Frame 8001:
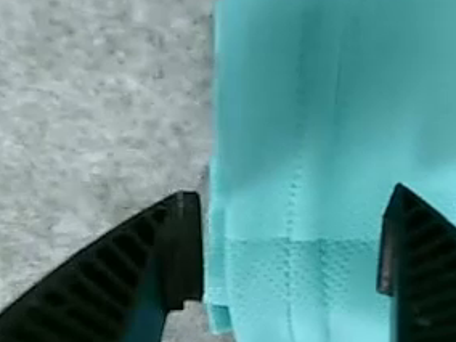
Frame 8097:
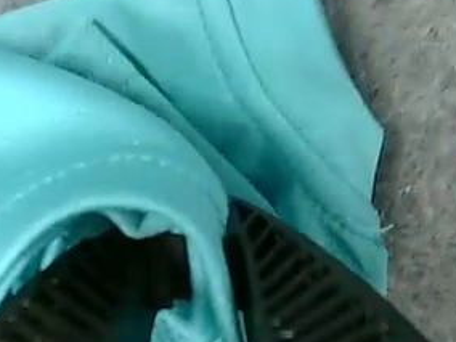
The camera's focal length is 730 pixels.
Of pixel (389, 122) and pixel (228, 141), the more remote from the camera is pixel (389, 122).
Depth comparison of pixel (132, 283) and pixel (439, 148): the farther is pixel (439, 148).
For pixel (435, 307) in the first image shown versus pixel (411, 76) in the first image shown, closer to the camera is pixel (435, 307) in the first image shown.
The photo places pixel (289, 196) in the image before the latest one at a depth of 140 mm.
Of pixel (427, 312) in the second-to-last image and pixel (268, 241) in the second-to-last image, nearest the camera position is pixel (427, 312) in the second-to-last image.
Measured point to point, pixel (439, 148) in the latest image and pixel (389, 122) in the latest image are 15 mm apart.
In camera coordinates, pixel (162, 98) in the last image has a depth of 160 mm.
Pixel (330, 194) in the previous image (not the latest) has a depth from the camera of 140 mm.
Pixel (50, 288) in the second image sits 105 mm from the camera.
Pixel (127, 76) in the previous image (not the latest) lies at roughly 130 mm from the camera.
